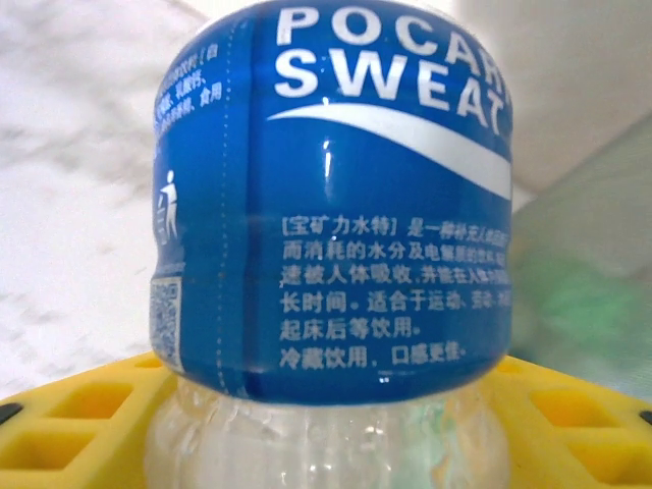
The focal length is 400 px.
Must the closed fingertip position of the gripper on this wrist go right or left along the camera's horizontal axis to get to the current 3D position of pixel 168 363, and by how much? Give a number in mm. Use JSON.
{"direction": "left", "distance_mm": 27}

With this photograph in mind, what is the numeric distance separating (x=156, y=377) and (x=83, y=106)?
0.990 feet

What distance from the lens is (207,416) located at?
63 mm

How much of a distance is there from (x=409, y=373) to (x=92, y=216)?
27.1 centimetres

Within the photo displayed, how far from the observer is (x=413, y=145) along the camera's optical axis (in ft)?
0.201

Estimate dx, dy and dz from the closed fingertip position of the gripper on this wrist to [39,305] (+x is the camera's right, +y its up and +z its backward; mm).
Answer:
(-168, -7, -136)

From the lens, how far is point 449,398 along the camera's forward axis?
0.213 feet

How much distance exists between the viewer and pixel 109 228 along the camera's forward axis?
0.881ft

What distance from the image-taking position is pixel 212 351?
6.0 centimetres

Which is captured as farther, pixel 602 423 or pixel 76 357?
pixel 76 357

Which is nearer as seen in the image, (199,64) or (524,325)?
(199,64)

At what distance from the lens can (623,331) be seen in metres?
0.254

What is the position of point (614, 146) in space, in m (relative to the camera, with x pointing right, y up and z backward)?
(0.214, 0.071, -0.291)

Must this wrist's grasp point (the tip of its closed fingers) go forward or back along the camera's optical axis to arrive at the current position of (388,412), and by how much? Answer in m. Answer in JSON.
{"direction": "back", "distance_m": 0.036}

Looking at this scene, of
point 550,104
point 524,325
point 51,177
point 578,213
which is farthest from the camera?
point 550,104

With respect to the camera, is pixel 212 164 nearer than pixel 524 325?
Yes

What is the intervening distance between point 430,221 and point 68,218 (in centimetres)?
27.1

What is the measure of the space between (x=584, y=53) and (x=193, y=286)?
0.450 meters

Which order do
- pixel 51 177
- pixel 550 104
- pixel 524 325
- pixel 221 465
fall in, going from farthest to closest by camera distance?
pixel 550 104, pixel 524 325, pixel 51 177, pixel 221 465

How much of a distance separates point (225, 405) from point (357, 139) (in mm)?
46

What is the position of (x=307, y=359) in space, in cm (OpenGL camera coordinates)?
(-0.2, -1.6, -5.6)

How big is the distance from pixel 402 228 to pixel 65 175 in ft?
0.944

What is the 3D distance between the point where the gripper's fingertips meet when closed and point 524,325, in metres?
0.274

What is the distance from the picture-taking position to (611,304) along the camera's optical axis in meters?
0.257

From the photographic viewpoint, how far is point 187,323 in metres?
0.064

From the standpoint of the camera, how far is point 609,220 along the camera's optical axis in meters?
0.265

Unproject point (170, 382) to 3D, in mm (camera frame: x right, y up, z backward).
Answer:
(-29, -26, -74)
